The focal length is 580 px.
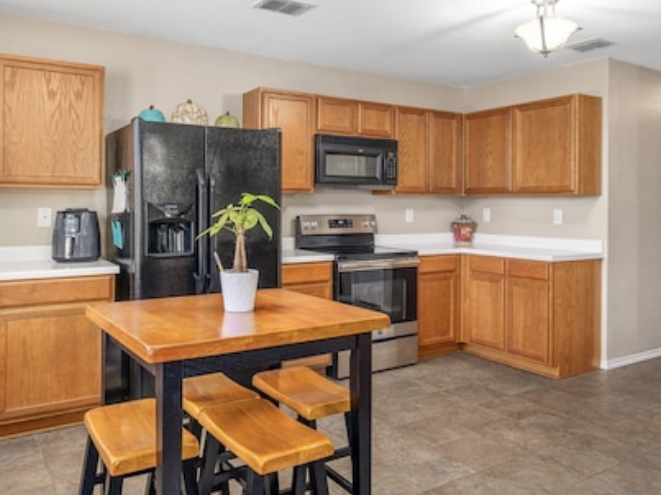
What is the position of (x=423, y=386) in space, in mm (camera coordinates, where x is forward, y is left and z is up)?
(4102, -657, -963)

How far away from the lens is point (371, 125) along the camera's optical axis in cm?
470

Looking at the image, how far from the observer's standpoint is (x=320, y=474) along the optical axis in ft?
5.87

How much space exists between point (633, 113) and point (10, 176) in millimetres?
4380

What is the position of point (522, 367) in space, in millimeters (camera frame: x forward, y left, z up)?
(4448, -1472, -919)

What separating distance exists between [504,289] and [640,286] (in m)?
1.12

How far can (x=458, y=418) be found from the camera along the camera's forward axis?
347cm

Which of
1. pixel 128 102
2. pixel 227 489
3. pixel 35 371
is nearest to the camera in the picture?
pixel 227 489

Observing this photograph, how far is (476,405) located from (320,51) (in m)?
2.74

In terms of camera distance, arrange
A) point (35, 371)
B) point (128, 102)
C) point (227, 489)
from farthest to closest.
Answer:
point (128, 102)
point (35, 371)
point (227, 489)

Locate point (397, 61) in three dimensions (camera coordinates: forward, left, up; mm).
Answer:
(4574, -540, 1490)

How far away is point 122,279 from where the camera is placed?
359 centimetres

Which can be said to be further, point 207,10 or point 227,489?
point 207,10

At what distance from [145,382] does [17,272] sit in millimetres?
928

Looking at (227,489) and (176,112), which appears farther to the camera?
(176,112)

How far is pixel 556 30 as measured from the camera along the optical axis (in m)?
2.99

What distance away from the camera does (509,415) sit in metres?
3.51

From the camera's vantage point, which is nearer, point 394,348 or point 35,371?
point 35,371

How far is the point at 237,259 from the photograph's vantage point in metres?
1.99

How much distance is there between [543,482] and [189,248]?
7.42ft

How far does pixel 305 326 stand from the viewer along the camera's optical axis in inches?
68.5

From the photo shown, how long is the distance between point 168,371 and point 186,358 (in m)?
0.06

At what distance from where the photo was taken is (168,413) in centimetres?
158
